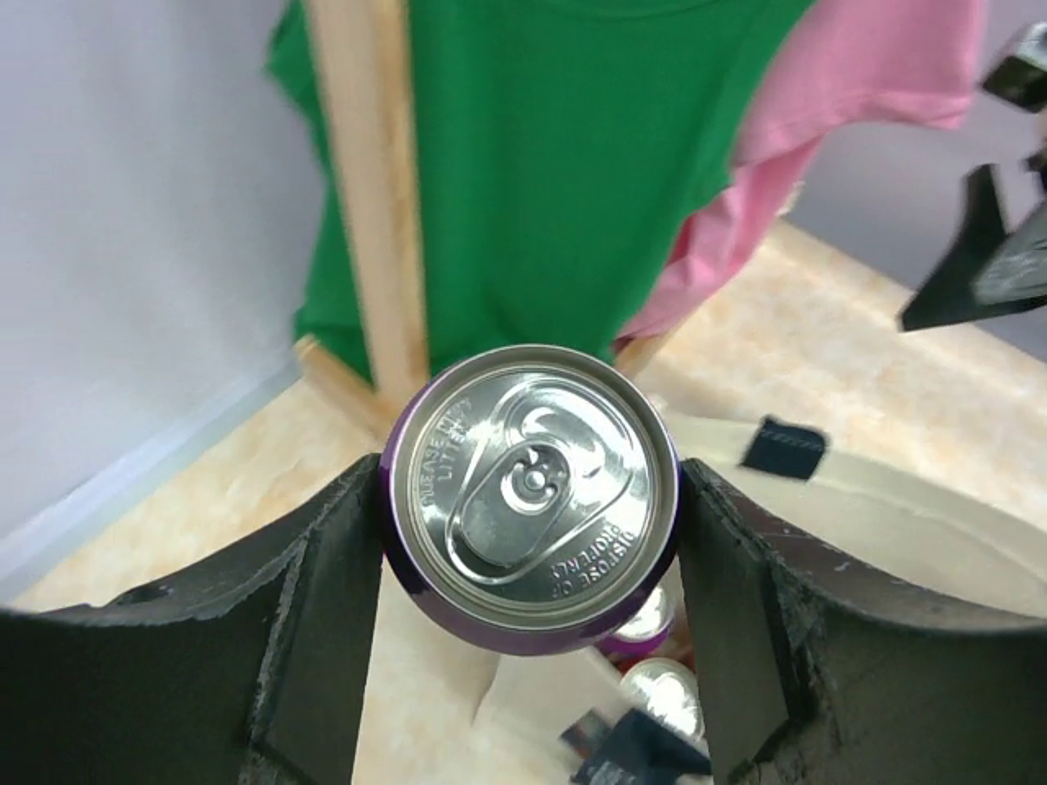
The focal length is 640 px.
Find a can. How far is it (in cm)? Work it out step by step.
Location: (532, 470)
Opposite edges: (530, 345), (530, 653)
Size in pixels = 653 - 345 = 308 px
Physical size: about 6.0 cm
Distance from the camera = focal length * physical size / size in pixels = 640 * 6.0 / 308 = 12.5 cm
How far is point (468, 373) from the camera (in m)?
0.131
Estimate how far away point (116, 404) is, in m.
0.500
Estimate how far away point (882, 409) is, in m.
0.664
